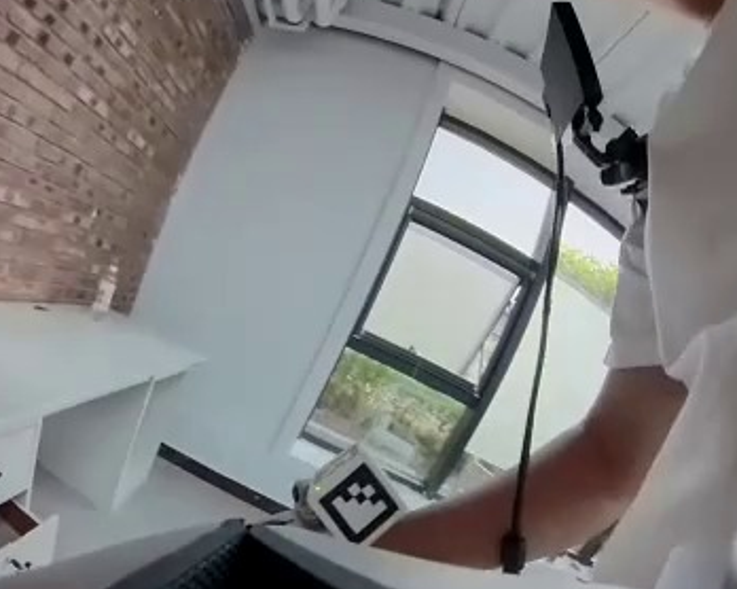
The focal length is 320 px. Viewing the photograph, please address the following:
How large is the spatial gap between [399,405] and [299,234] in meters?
1.134

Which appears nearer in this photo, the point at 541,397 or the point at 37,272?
the point at 37,272

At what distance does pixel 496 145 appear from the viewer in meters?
2.203

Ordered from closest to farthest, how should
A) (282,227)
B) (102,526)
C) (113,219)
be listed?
1. (102,526)
2. (113,219)
3. (282,227)

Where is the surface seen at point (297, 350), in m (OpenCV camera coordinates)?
(-0.349, 0.279, 1.587)

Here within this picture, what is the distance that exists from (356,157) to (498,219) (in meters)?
0.957

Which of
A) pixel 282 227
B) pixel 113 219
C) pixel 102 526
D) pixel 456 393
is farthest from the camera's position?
pixel 456 393

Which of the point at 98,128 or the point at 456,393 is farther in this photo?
the point at 456,393

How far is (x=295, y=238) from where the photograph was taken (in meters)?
1.671

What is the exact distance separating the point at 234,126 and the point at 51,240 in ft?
4.047

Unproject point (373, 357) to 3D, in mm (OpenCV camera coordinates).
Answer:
(39, 358, 1899)

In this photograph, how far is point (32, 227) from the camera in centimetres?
71.5

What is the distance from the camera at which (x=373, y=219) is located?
68.84 inches

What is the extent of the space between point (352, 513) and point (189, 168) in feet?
6.405

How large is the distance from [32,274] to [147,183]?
740mm

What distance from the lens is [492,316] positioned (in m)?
2.074

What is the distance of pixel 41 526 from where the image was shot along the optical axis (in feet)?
1.043

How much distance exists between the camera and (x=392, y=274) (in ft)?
6.584

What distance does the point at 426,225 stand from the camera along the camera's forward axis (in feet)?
6.729

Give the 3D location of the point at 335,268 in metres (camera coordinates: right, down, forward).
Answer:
(-0.162, -0.137, 1.678)

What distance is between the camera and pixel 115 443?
85.4 cm

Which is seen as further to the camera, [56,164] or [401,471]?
[401,471]

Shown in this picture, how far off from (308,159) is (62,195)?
1226 millimetres
